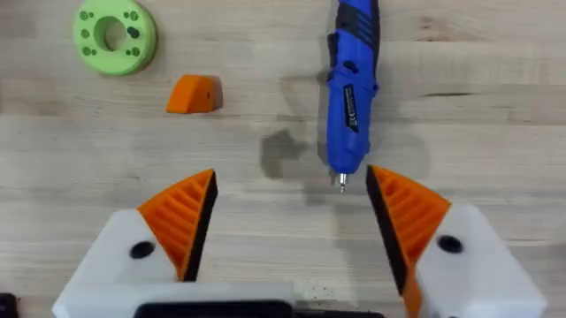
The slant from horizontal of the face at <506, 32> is 0 deg.
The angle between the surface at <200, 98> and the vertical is 3 deg.
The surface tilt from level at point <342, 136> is 12 deg.
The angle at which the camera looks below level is 79 deg.
